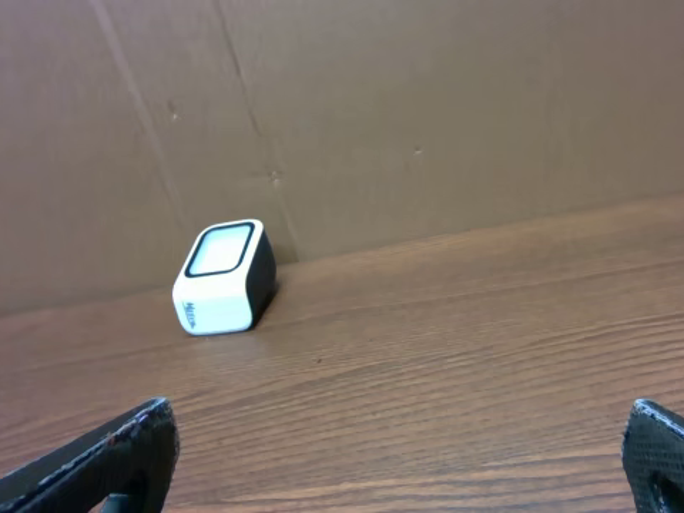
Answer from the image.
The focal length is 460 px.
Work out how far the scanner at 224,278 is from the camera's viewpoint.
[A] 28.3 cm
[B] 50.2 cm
B

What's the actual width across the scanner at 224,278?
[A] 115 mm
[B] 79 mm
A

